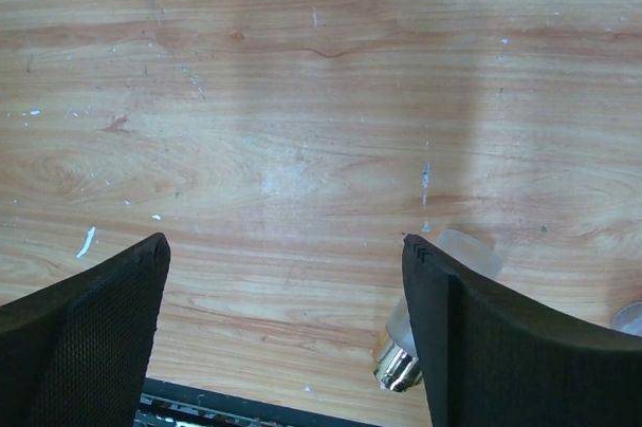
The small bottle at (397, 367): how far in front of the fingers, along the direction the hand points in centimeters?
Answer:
0.9 cm
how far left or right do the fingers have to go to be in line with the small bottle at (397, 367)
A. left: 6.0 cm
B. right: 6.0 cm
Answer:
B
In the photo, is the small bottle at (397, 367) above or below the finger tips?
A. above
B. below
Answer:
B
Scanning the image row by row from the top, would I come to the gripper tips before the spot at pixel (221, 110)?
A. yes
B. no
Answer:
B
